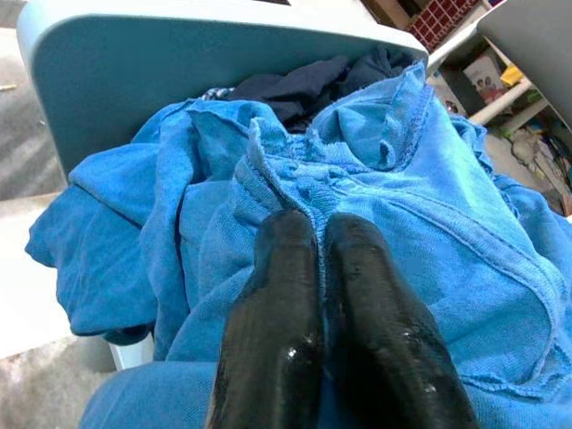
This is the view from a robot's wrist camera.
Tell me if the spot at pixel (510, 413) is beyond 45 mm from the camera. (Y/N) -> Y.
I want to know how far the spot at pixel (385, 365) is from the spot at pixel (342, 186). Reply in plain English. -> About 77 mm, straight-line.
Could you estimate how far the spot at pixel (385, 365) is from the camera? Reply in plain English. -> Its depth is about 57 mm.
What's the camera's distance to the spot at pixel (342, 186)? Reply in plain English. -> Approximately 127 mm.
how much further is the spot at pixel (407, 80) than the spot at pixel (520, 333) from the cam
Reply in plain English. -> 79 mm more distance.
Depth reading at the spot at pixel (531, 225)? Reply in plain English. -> I'd say 192 mm.
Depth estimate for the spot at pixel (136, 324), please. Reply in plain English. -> Looks like 186 mm.
